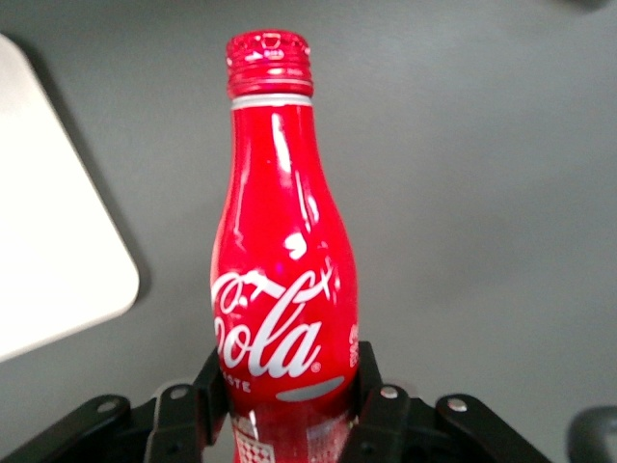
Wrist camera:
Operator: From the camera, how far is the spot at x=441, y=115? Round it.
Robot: 36cm.
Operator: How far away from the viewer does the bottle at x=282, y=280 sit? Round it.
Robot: Maybe 11cm.
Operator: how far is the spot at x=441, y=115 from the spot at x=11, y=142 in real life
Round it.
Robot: It's about 40cm.
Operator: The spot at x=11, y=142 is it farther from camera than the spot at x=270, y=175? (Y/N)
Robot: Y
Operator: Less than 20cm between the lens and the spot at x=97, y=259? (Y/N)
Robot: N
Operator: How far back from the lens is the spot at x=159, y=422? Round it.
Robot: It's 9cm away.
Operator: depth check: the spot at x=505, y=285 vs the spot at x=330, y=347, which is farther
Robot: It's the spot at x=505, y=285.
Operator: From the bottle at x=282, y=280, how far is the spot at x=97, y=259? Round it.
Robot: Straight line: 33cm.
